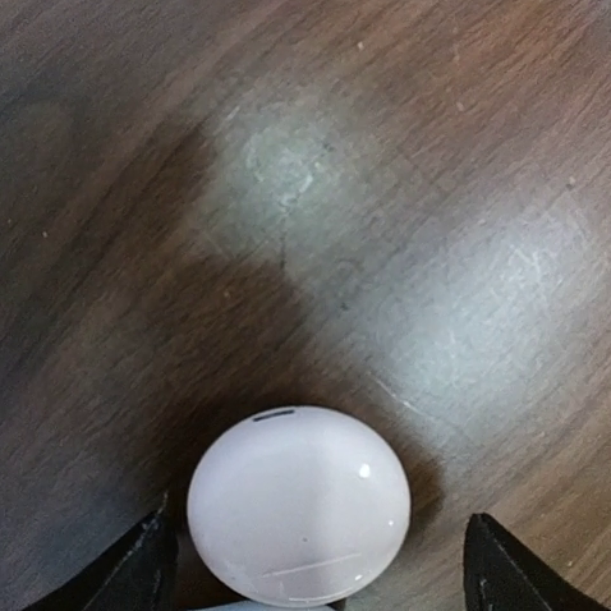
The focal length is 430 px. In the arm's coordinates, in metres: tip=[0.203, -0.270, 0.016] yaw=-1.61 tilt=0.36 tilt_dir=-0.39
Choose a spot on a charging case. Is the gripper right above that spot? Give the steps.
Charging case: at (299, 492)
Spot straight below the gripper: (320, 540)
Offset right in the picture ≈ -0.005 m
Offset up in the picture ≈ 0.019 m
Picture right, in the arm's axes = (cos(yaw), sin(yaw)) = (cos(-1.61), sin(-1.61)) = (-0.039, -0.999)
Picture up, in the arm's axes = (-sin(yaw), cos(yaw)) = (0.999, -0.039)
Move = offset right · picture right + offset up · picture up = -0.005 · (-0.039, -0.999) + 0.019 · (0.999, -0.039) = (0.019, 0.004) m
Target = tip + move = (0.203, -0.270) + (0.019, 0.004) = (0.222, -0.266) m
Length of the move = √(0.019² + 0.004²) = 0.019 m
Lined up (within 0.02 m)? 0.019 < 0.02, so yes
